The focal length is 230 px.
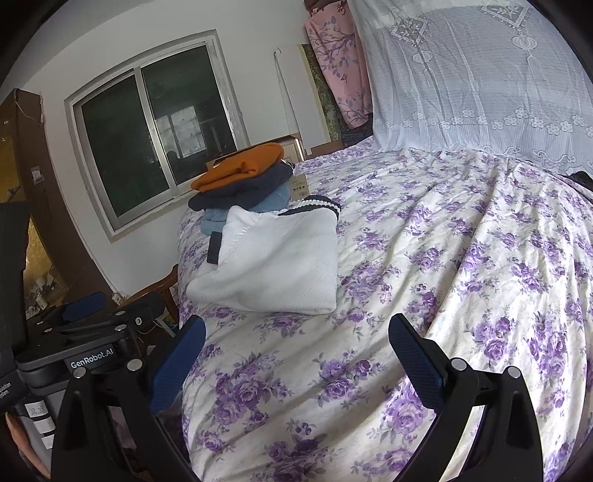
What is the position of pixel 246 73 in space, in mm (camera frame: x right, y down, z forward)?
(-344, -1177, 1131)

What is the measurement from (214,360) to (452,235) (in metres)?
0.348

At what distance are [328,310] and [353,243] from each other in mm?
134

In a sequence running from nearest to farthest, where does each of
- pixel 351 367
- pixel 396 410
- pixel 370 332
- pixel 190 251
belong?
pixel 396 410 < pixel 351 367 < pixel 370 332 < pixel 190 251

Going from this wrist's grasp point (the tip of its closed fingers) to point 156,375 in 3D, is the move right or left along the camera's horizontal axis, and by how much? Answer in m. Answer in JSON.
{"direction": "left", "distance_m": 0.049}

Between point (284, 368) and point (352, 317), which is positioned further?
point (352, 317)

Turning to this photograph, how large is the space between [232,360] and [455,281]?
243mm

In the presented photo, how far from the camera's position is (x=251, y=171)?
0.406 m

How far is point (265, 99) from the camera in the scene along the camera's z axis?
1.256m

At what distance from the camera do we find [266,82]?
119.6 cm

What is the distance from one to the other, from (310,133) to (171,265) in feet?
4.631

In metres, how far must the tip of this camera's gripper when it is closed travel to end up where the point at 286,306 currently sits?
0.098

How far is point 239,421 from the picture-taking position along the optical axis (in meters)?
0.141

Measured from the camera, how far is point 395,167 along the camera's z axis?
584 mm

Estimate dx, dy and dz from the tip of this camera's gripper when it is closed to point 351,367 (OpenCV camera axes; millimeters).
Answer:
(41, 57, 36)

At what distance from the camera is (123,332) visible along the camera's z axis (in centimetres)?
8.7

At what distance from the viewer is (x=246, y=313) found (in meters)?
0.251

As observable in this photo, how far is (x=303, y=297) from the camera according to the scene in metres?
0.226

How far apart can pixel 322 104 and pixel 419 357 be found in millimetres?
1714

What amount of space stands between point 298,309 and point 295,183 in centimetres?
41.7

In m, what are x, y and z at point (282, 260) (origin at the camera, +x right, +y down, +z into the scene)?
(-0.019, 0.008, 0.253)

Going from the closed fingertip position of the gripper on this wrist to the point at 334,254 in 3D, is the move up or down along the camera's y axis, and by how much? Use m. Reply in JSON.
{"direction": "up", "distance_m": 0.034}

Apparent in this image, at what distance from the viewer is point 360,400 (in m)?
0.138

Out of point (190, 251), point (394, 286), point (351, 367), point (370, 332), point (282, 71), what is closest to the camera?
point (351, 367)

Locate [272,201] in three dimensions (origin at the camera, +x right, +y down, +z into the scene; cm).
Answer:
(-5.5, -10.6, 46.1)

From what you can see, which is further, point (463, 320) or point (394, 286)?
point (394, 286)

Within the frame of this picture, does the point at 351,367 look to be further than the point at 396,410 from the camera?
Yes
